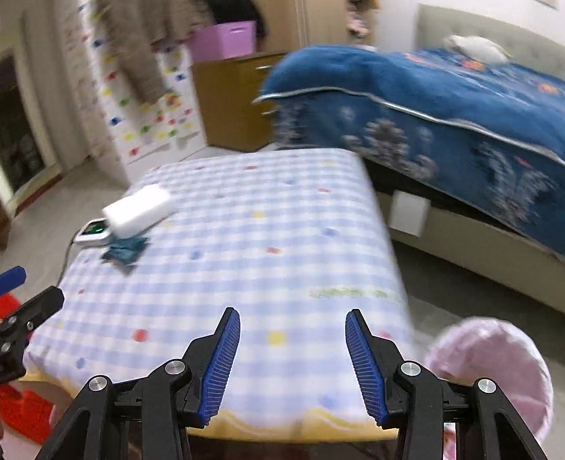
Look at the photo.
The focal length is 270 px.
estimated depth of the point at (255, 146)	64 inches
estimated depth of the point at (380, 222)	15 inches
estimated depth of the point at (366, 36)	76 inches
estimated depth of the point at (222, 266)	12 inches
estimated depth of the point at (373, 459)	16 inches
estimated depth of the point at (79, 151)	92 inches
